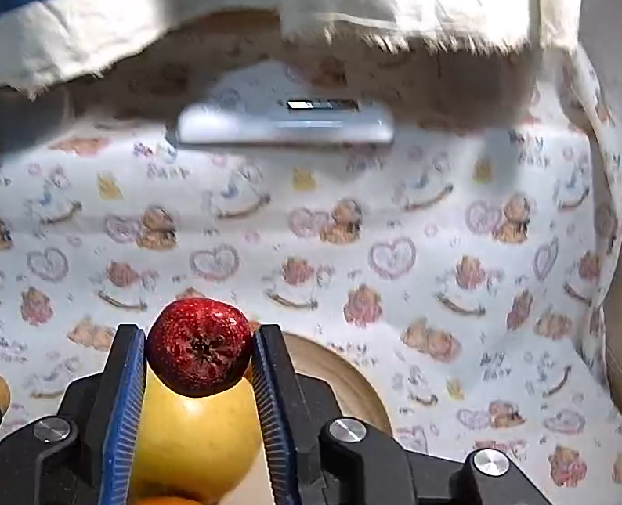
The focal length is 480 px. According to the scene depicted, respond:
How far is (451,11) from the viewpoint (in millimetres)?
212

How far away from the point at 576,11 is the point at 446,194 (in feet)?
0.528

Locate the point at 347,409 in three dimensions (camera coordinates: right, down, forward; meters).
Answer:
(0.026, 0.099, 0.295)

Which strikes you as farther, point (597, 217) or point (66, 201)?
point (597, 217)

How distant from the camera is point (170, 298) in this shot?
358 mm

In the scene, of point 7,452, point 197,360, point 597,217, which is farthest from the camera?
point 597,217

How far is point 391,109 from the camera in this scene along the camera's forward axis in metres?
0.362

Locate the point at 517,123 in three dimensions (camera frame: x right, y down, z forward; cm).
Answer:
(16.0, -9.1, 33.1)

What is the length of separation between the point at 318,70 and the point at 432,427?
11.38 inches

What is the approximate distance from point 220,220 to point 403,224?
0.131 m

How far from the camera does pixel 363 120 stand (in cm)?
28.7

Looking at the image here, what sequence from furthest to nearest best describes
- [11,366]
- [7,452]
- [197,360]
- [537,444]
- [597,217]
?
[597,217] > [11,366] > [537,444] > [197,360] > [7,452]

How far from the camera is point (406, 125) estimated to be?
32.2 centimetres

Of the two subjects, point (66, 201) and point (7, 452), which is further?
point (66, 201)

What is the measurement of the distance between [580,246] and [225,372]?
35.2 centimetres

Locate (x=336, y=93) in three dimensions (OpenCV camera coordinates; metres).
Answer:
(0.024, -0.126, 0.374)

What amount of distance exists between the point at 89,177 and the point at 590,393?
1.347 feet

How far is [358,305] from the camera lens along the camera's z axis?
1.213 ft

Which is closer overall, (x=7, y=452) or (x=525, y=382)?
(x=7, y=452)

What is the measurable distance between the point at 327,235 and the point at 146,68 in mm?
212

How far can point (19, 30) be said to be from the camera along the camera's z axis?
19.6 cm

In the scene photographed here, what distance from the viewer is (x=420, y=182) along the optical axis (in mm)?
328

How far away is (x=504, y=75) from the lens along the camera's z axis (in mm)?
304
